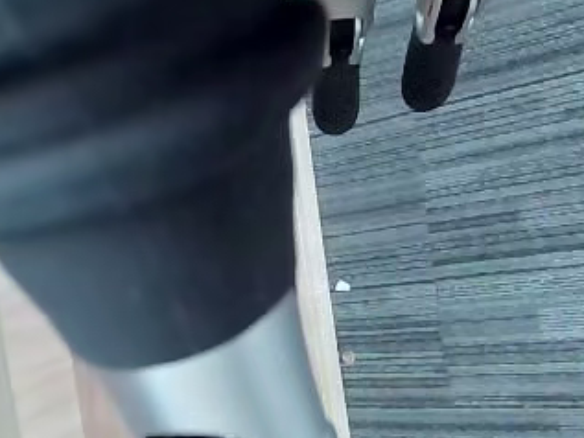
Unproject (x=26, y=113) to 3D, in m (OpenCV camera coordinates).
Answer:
(-0.023, -0.009, 0.047)

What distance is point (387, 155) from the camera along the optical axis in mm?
618

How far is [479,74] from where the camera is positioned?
585mm

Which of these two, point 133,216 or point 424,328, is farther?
point 424,328

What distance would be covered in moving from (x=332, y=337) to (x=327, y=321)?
0.022 metres

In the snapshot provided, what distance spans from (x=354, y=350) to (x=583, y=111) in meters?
0.325

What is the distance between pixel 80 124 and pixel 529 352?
1.983 ft

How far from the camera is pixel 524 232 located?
57.5 cm

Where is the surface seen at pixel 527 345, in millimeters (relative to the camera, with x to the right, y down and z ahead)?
(234, 128, 577)

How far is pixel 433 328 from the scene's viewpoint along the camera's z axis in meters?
0.607

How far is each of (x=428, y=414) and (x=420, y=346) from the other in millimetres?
77

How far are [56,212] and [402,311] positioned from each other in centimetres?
59.3

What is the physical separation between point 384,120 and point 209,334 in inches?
22.90

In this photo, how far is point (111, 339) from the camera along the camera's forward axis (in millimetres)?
58

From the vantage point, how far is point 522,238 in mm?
576

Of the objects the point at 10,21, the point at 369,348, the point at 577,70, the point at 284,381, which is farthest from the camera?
the point at 369,348

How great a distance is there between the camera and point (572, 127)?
1.835ft

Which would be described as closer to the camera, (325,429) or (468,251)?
(325,429)

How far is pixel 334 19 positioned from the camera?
0.496 feet

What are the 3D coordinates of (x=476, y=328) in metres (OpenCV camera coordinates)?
(0.189, 0.115, 0.593)

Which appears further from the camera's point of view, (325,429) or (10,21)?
(325,429)

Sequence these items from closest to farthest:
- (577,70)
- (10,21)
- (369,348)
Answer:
(10,21)
(577,70)
(369,348)

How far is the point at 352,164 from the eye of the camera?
63.2 centimetres
